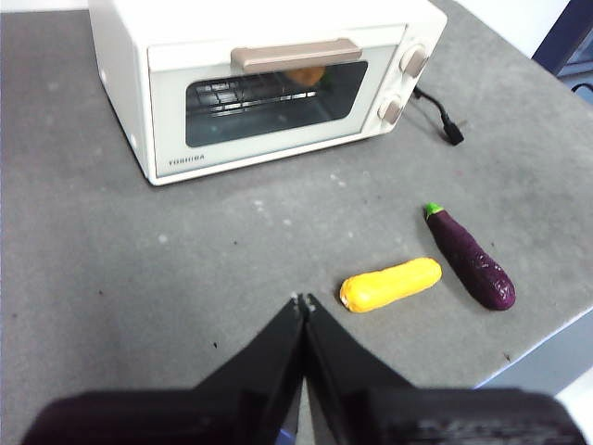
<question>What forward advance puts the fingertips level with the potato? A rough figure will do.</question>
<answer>Approximately 390 millimeters</answer>
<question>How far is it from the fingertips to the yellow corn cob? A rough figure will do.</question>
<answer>Approximately 344 millimeters</answer>
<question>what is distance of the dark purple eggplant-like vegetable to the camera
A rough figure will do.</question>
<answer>Approximately 512 millimeters</answer>
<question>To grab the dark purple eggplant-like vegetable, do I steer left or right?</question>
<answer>Right</answer>
